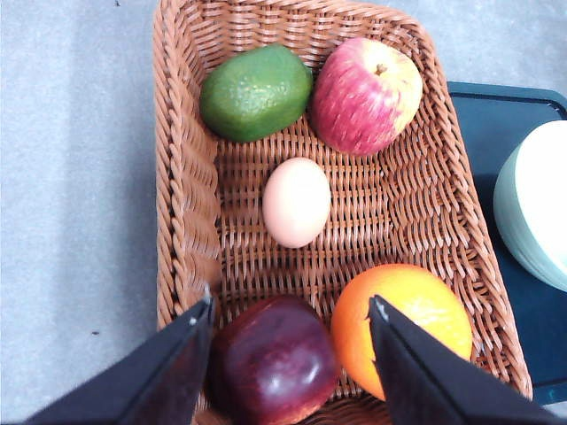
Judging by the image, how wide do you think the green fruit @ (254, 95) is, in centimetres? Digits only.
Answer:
5.1
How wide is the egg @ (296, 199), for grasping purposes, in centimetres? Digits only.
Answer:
4.2
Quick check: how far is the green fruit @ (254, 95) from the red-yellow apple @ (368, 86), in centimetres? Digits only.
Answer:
7.0
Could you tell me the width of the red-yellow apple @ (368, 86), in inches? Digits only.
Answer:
2.6
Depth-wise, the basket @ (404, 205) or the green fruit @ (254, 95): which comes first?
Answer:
green fruit
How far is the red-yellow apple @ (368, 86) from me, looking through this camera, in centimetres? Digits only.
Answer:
24.8
